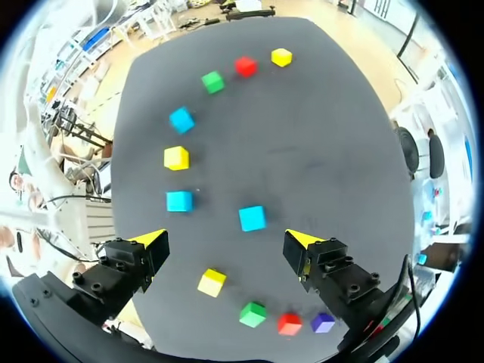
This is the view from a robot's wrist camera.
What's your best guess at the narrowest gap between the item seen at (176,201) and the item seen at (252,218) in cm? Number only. 7.9
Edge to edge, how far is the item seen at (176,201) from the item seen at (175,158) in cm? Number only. 3.9
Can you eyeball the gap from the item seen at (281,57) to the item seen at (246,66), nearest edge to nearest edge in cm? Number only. 4.6
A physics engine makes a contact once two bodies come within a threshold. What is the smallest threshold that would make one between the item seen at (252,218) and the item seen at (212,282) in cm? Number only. 8.6
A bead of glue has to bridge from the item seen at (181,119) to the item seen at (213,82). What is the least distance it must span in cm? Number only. 5.8
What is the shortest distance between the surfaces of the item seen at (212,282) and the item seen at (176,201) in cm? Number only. 9.7
